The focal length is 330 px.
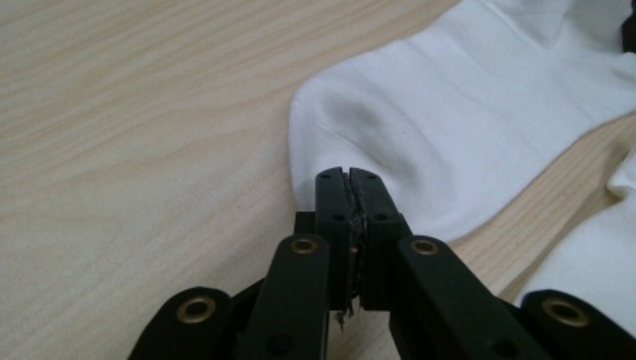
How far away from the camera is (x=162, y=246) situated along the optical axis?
10.5cm

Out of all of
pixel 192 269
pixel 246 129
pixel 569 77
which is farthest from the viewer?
pixel 569 77

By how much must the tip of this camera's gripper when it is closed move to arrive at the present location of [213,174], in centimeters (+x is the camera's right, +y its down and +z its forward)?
(-4.7, -0.9, 0.3)

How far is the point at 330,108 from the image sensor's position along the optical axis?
107 mm

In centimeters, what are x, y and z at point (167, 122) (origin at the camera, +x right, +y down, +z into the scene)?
(-5.8, -2.2, 12.4)

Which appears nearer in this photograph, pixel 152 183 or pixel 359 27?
pixel 152 183

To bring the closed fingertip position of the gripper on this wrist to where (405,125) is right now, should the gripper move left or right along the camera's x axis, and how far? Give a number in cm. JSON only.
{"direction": "right", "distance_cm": 2.1}

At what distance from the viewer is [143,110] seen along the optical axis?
12.5cm

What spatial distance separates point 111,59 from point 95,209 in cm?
6.6

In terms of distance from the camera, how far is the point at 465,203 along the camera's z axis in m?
0.12

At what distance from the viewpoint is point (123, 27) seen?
0.14 m

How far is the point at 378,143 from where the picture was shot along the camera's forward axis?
0.346 ft

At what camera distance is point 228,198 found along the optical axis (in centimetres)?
11.3

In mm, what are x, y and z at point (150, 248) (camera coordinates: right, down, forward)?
(-54, 22, 104)

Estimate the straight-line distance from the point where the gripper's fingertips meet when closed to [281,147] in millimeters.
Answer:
32

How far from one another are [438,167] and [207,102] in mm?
91

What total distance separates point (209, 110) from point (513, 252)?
0.12 meters

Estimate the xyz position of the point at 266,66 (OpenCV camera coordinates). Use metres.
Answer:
(-0.022, -0.049, 0.139)

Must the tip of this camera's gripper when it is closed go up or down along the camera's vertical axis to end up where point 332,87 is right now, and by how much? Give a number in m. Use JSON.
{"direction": "up", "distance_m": 0.039}

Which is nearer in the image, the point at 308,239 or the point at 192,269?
the point at 308,239

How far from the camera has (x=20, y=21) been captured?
0.453 feet

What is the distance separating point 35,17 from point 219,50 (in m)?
0.08

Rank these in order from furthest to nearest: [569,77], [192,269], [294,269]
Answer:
[569,77] > [192,269] > [294,269]

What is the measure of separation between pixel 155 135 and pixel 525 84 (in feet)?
0.53

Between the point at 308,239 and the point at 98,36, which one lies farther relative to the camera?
the point at 98,36

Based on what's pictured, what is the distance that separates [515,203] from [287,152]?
0.288 feet

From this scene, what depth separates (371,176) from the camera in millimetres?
94
